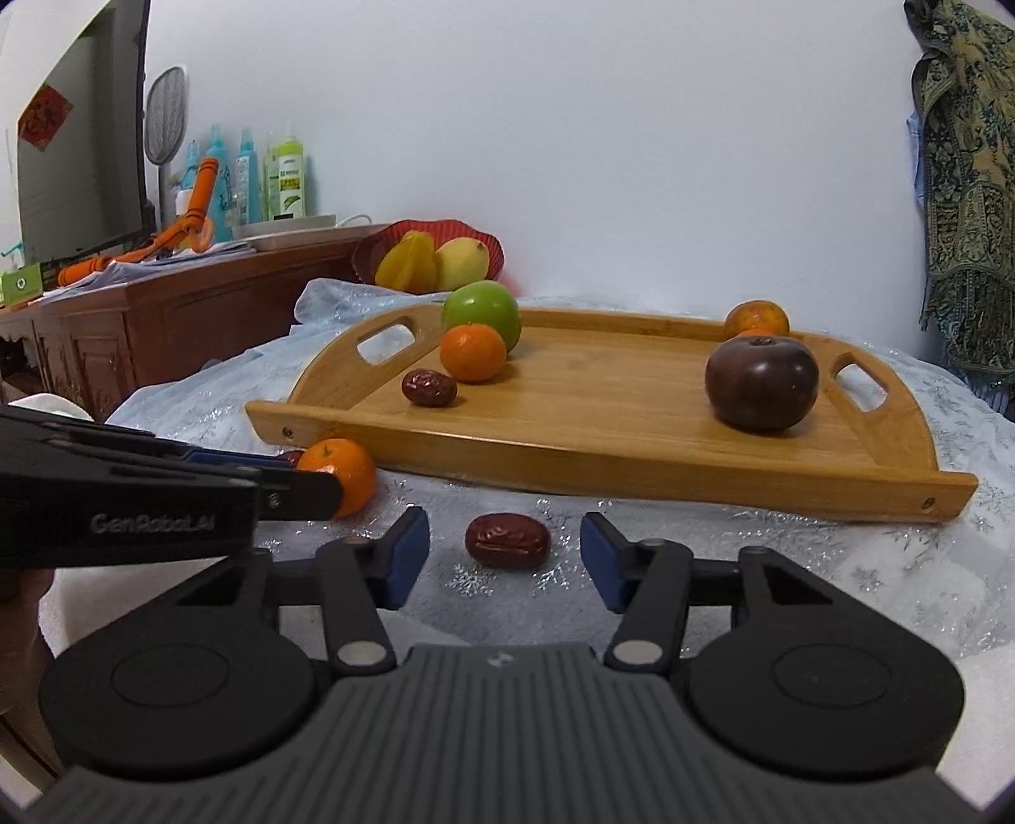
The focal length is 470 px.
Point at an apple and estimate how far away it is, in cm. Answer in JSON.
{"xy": [484, 302], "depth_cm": 32.0}
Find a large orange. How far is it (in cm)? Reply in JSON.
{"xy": [336, 456], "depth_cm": 19.0}
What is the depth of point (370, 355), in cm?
36.7
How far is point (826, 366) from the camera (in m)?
0.288
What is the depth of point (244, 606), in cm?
6.5
